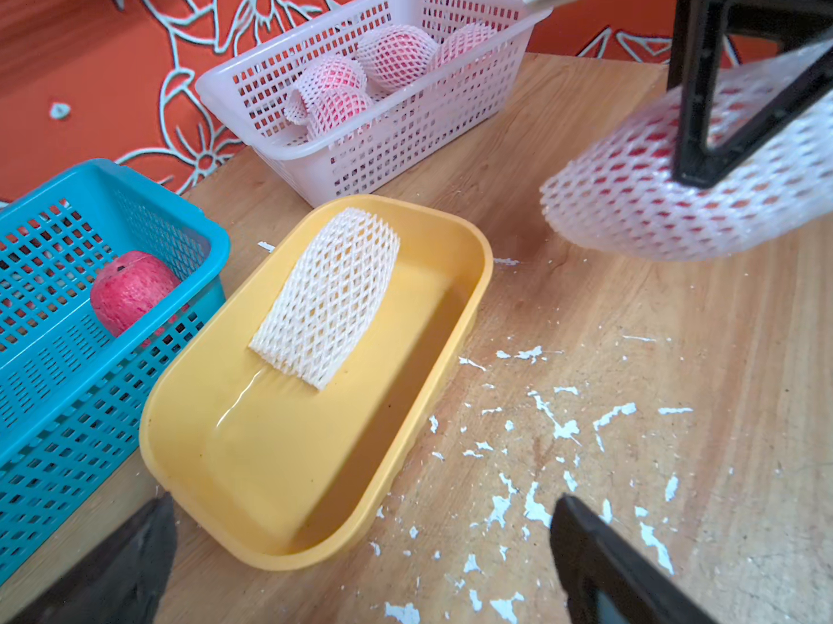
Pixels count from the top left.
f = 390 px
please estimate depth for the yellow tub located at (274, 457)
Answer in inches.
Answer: 10.7 inches
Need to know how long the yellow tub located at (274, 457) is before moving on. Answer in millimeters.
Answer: 244 millimeters
